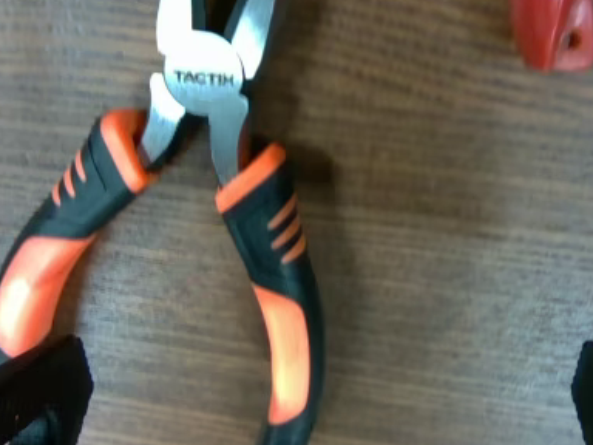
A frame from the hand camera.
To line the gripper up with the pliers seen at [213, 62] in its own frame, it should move 2.3 cm to the left and 5.1 cm up.
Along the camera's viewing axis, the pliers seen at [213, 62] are 9.9 cm out.
